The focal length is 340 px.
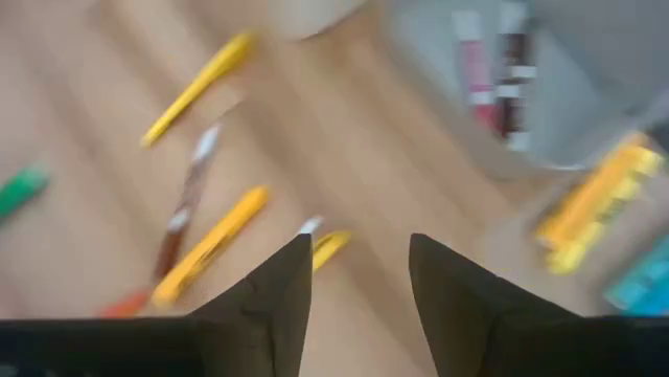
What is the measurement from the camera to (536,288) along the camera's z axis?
266 millimetres

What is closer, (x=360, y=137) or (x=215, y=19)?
(x=360, y=137)

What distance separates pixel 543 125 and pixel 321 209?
7.97 inches

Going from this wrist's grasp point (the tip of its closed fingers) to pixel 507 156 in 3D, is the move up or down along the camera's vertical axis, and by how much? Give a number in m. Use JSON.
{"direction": "up", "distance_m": 0.047}

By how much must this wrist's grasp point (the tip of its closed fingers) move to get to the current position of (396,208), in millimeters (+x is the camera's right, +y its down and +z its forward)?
(44, -3, 175)

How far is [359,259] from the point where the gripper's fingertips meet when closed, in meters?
0.174

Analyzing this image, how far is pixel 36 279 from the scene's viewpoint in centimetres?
28.9

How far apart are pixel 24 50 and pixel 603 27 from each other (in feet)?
1.677

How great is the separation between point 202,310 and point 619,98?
1.124 ft

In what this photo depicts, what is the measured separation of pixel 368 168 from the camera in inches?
11.44

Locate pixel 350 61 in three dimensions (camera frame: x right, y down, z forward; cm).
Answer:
(1.7, -11.7, 30.7)

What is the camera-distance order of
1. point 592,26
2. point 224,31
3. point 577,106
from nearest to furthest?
1. point 592,26
2. point 577,106
3. point 224,31

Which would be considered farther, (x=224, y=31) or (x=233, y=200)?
(x=224, y=31)

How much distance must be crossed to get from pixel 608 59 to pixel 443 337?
1.000 feet

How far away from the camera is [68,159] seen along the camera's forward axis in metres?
0.305

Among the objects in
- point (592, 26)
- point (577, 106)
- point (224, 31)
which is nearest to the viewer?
point (592, 26)

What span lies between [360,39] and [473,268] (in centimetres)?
27.8

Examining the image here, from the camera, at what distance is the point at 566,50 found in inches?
11.50

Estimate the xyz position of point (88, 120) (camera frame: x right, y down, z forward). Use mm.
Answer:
(-225, -64, 310)

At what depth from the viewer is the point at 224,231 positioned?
27.3 cm

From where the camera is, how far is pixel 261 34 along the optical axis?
316 mm

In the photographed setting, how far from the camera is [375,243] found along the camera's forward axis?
0.919 ft

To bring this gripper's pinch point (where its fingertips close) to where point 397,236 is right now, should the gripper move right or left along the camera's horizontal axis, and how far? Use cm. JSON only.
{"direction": "right", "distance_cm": 4.4}

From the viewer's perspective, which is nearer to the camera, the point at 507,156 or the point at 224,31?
the point at 507,156

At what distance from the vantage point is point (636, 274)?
0.252 metres

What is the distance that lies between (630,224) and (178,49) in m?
0.420

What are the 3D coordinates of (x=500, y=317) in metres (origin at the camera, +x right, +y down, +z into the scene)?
(0.030, 0.023, 0.060)
